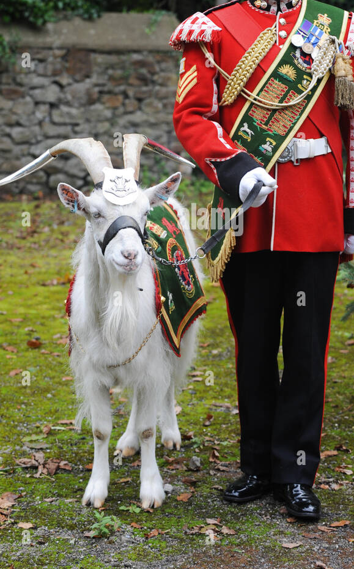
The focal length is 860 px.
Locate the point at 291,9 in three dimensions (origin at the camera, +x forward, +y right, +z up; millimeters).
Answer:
(3477, 468, 1126)

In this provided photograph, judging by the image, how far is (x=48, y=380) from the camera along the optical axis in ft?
17.6

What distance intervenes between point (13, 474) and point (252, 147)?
6.24ft

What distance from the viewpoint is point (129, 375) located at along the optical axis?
12.0 ft

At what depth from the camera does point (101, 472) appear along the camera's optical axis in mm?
3827

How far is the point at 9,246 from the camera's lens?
8.73 metres

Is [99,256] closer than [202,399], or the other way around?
[99,256]

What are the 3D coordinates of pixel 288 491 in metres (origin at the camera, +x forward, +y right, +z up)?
(3.66, 0.47, -0.87)

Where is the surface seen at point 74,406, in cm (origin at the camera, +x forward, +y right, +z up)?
(496, -58, -69)

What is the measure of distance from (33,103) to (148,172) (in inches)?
64.9

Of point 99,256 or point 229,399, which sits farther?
point 229,399

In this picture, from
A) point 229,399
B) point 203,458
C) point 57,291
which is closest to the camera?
point 203,458

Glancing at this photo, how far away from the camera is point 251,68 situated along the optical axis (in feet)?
11.1

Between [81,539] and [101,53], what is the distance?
8.12 meters

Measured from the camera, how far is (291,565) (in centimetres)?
321

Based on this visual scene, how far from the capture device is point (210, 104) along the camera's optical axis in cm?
344

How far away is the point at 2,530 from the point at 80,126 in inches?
307

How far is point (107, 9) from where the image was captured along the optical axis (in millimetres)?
11711

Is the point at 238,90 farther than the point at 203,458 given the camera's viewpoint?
No

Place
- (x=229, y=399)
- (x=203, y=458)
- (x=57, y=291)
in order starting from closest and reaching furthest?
(x=203, y=458) < (x=229, y=399) < (x=57, y=291)

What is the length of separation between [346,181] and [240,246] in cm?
54

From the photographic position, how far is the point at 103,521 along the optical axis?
3.53 m

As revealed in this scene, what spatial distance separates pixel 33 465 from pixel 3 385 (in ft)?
3.68
